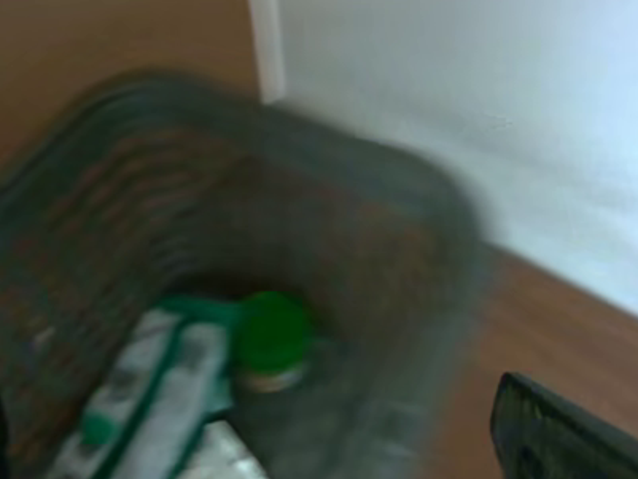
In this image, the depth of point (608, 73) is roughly 45.0 centimeters.
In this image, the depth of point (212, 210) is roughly 47.5 centimeters.
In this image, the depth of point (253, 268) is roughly 50.8 centimeters.
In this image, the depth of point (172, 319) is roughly 48.5 centimeters.
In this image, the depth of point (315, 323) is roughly 51.0 centimeters.
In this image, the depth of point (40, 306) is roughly 37.8 centimeters.
